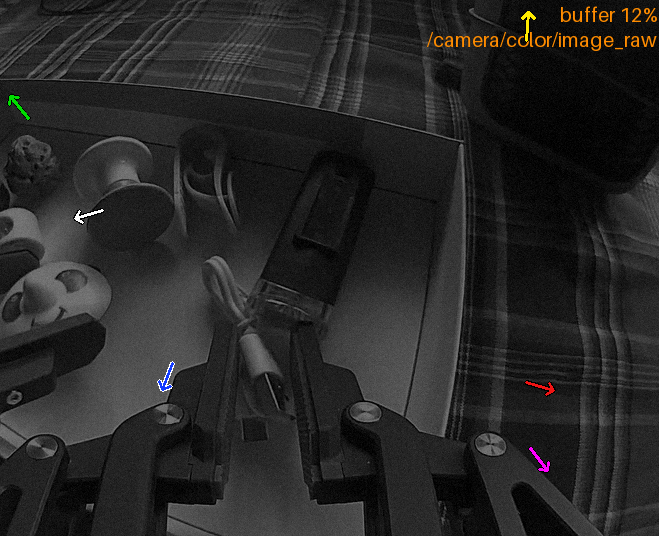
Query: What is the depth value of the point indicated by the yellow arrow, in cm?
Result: 13.3 cm
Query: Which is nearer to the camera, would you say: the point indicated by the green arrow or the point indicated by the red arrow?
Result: The point indicated by the red arrow
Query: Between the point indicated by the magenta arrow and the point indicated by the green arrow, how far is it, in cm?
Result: 30.4 cm
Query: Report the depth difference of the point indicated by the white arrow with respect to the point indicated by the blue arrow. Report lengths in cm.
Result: 2.9 cm
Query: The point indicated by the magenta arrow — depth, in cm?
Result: 11.8 cm
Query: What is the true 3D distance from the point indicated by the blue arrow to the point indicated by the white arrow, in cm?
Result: 8.7 cm
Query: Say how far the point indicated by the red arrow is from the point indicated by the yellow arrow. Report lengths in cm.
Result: 14.8 cm
